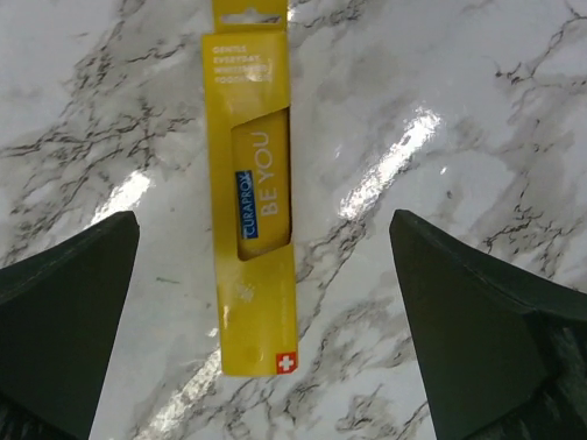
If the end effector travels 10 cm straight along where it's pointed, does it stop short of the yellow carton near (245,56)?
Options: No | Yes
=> No
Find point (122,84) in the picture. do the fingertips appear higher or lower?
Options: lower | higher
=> lower
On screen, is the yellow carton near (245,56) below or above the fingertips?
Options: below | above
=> above
